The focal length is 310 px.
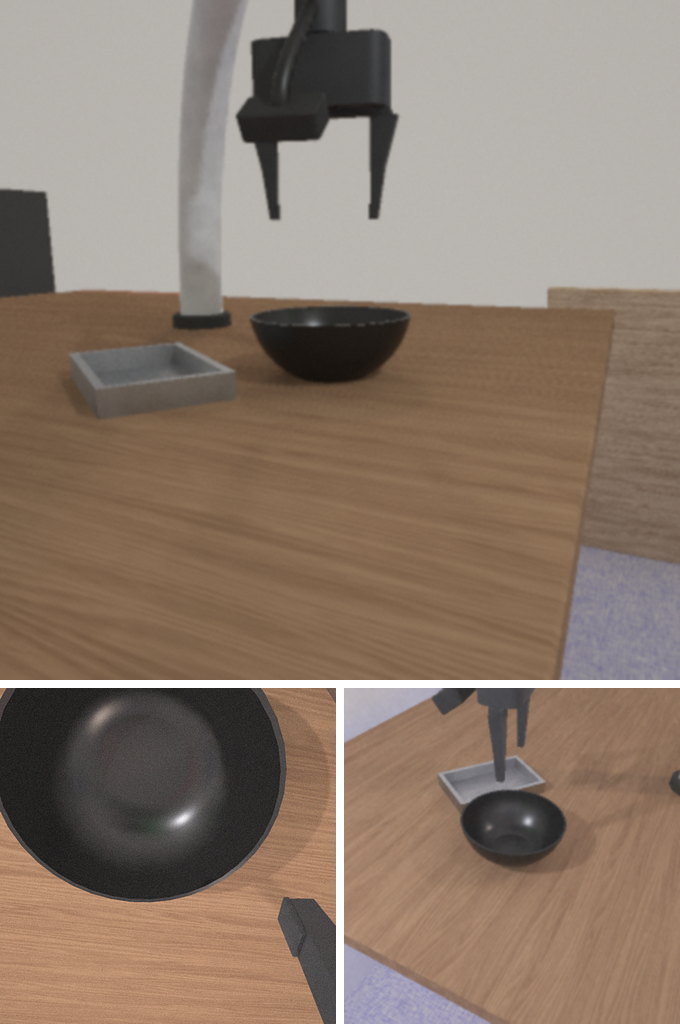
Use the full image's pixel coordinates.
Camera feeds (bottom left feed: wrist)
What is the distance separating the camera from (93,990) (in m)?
0.385

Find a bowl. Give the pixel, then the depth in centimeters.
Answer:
(140, 785), 22.2 centimeters

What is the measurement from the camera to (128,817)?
0.766ft

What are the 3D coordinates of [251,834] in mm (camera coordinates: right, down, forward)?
(51, -13, 192)

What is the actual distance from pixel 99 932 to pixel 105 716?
210 mm

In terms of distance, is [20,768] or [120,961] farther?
[120,961]

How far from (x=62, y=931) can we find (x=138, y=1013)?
0.184 metres

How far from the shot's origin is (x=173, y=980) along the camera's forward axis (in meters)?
0.375

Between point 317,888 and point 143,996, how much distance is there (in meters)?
0.249

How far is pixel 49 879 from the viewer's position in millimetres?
277

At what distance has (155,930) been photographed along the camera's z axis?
32.1 cm

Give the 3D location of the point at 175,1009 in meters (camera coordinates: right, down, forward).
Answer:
(0.011, 0.204, 0.416)

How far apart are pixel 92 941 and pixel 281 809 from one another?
0.226 metres

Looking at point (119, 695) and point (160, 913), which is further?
point (160, 913)

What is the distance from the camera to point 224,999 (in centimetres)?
40.4

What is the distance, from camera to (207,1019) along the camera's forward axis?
0.433 metres

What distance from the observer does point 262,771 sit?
177 millimetres

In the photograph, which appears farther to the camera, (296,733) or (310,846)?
(310,846)
